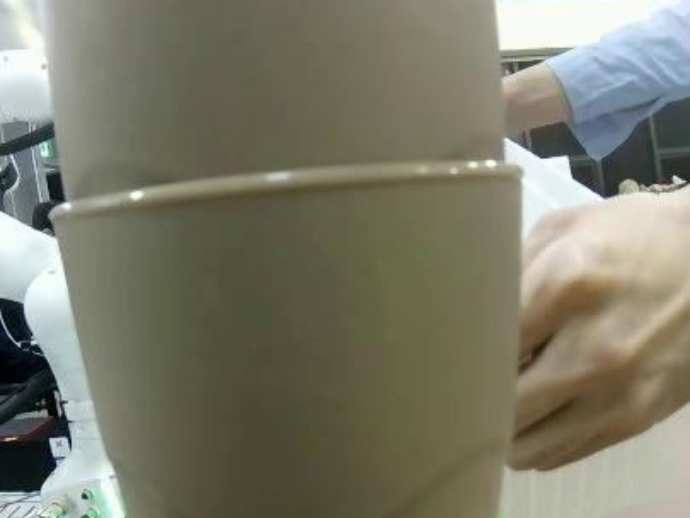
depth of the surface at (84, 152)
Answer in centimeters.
about 6.8 cm

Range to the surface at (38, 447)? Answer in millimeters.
about 2088 mm

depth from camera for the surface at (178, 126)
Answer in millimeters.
about 61 mm

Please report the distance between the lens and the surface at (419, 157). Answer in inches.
about 2.6 in

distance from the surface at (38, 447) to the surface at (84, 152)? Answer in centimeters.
about 244.5 cm

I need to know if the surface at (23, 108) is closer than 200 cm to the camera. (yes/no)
yes

